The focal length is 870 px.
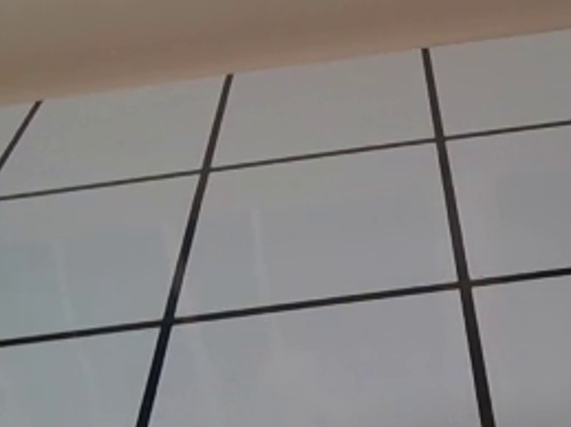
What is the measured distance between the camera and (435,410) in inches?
9.35

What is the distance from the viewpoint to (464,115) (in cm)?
38.1

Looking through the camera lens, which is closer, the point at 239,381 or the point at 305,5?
the point at 239,381

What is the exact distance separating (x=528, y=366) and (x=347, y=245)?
91mm

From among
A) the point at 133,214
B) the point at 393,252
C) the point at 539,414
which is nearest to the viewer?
the point at 539,414

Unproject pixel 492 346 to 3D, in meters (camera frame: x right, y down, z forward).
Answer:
(0.062, 0.040, 0.254)

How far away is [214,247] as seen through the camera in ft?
1.084

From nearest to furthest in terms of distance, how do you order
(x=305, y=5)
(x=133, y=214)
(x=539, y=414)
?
(x=539, y=414) < (x=133, y=214) < (x=305, y=5)

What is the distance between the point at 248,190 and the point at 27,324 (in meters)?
0.100

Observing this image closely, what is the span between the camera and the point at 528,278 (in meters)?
0.278

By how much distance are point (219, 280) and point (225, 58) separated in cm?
20.9

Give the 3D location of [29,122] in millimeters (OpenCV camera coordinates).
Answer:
(-124, -43, 457)

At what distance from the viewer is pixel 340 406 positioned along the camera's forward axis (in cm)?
24.6

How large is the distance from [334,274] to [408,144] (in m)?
0.090

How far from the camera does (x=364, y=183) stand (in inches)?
13.71

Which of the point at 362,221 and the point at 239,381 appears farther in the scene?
the point at 362,221

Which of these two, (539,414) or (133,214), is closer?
(539,414)

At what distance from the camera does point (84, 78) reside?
504mm

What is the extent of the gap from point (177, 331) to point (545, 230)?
0.131 metres

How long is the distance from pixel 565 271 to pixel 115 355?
0.149 m

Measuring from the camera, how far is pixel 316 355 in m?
0.267

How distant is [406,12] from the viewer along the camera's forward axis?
47.2cm

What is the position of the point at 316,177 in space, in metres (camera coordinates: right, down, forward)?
(0.013, -0.014, 0.359)
